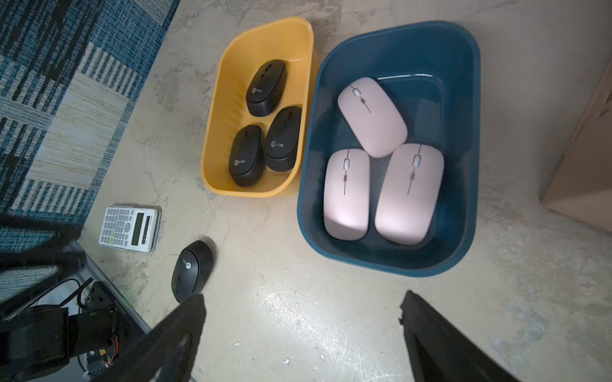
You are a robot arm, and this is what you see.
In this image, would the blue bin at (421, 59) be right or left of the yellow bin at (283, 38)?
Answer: Right
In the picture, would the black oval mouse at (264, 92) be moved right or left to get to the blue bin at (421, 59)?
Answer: Right
